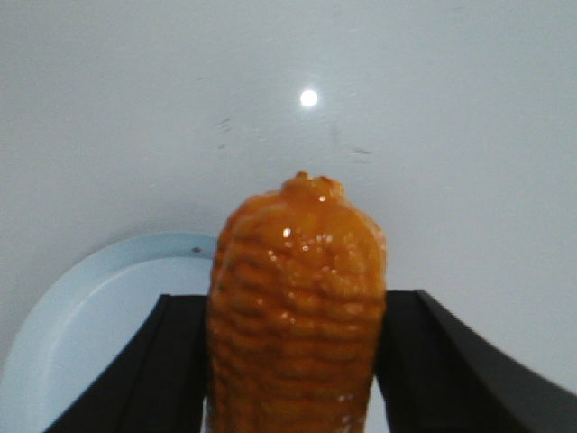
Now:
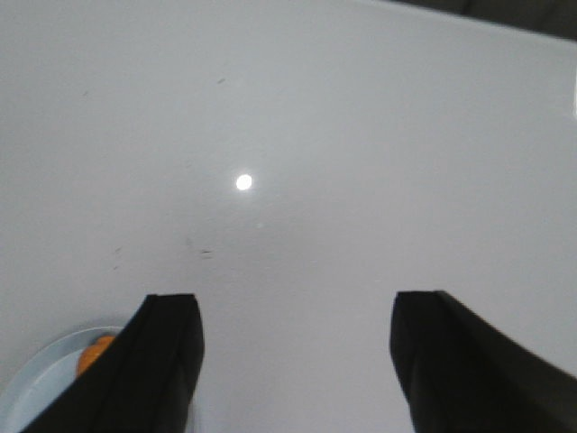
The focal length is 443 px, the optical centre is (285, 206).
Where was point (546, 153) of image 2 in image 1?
out of view
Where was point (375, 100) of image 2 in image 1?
out of view
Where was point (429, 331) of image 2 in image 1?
on the gripper
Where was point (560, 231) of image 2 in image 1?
out of view
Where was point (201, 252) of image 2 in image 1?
[351, 151]
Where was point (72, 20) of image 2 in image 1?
out of view
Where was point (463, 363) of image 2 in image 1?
on the gripper
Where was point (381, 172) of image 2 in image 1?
out of view
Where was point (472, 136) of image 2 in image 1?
out of view
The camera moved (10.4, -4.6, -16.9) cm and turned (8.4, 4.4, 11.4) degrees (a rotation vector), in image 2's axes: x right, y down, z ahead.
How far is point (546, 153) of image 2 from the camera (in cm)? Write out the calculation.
In image 1: out of view, so can't triangulate
Depth ~ 51.2 cm
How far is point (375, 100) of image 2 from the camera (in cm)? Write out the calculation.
In image 1: out of view, so can't triangulate
Depth ~ 53.7 cm
